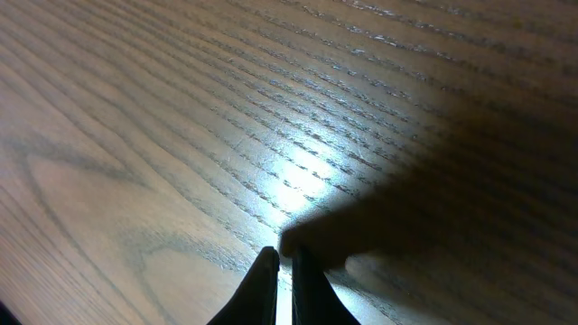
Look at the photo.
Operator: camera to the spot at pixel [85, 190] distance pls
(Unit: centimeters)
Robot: 14.3
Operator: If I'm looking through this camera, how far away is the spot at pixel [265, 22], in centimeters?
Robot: 8.2
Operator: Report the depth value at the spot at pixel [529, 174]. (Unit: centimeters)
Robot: 6.4
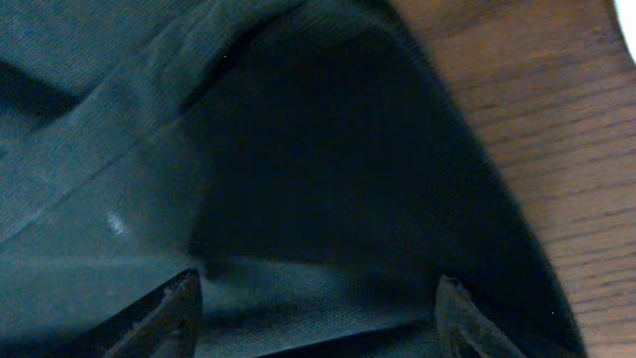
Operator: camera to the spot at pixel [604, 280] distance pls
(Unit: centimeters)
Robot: 8.7
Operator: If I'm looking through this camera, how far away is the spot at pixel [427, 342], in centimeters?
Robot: 10.0
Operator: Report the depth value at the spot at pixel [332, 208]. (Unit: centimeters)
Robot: 9.4
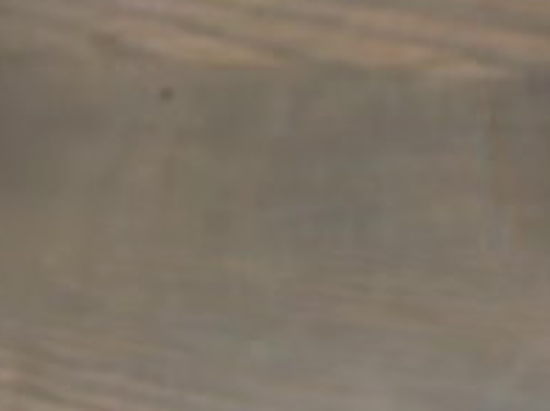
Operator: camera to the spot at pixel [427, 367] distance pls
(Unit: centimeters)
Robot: 33.8
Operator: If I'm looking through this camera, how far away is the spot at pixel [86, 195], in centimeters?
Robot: 42.2
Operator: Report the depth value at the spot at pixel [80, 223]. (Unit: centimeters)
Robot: 41.6
